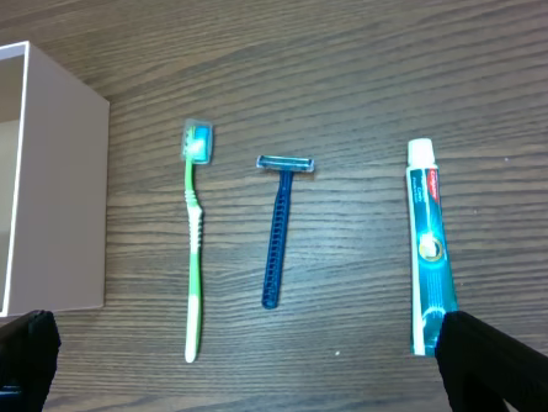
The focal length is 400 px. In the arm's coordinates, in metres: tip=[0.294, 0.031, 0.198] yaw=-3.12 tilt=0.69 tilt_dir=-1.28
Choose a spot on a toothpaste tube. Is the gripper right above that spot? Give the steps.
Toothpaste tube: pixel (430, 252)
Going straight down, the gripper lands at: (304, 300)
Error right in the picture ~ 0.085 m
Error up in the picture ~ 0.032 m
Picture right, in the arm's axes = (cos(yaw), sin(yaw)) = (cos(-3.12), sin(-3.12)) = (-1.000, -0.022)
Picture up, in the arm's axes = (-sin(yaw), cos(yaw)) = (0.022, -1.000)
Move = error right * picture right + error up * picture up = 0.085 * (-1.000, -0.022) + 0.032 * (0.022, -1.000) = (-0.084, -0.034) m
Goal = tip + move = (0.294, 0.031) + (-0.084, -0.034) = (0.210, -0.003) m
Length of the move = sqrt((-0.084)**2 + (-0.034)**2) = 0.091 m
Lined up (within 0.02 m)? 0.091 >= 0.02, so no
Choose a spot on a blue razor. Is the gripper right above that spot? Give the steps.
Blue razor: pixel (277, 234)
Going straight down, the gripper lands at: (304, 300)
Error right in the picture ~ -0.019 m
Error up in the picture ~ 0.047 m
Picture right, in the arm's axes = (cos(yaw), sin(yaw)) = (cos(-3.12), sin(-3.12)) = (-1.000, -0.022)
Picture up, in the arm's axes = (-sin(yaw), cos(yaw)) = (0.022, -1.000)
Move = error right * picture right + error up * picture up = -0.019 * (-1.000, -0.022) + 0.047 * (0.022, -1.000) = (0.020, -0.047) m
Goal = tip + move = (0.294, 0.031) + (0.020, -0.047) = (0.314, -0.016) m
Length of the move = sqrt(0.020**2 + (-0.047)**2) = 0.051 m
Lined up (within 0.02 m)? 0.051 >= 0.02, so no
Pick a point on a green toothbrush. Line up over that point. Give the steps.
Green toothbrush: pixel (193, 246)
Going straight down, the gripper lands at: (304, 300)
Error right in the picture ~ -0.085 m
Error up in the picture ~ 0.040 m
Picture right, in the arm's axes = (cos(yaw), sin(yaw)) = (cos(-3.12), sin(-3.12)) = (-1.000, -0.022)
Picture up, in the arm's axes = (-sin(yaw), cos(yaw)) = (0.022, -1.000)
Move = error right * picture right + error up * picture up = -0.085 * (-1.000, -0.022) + 0.040 * (0.022, -1.000) = (0.086, -0.038) m
Goal = tip + move = (0.294, 0.031) + (0.086, -0.038) = (0.380, -0.007) m
Length of the move = sqrt(0.086**2 + (-0.038)**2) = 0.094 m
Lined up to begin with (within 0.02 m)? 0.094 >= 0.02, so no
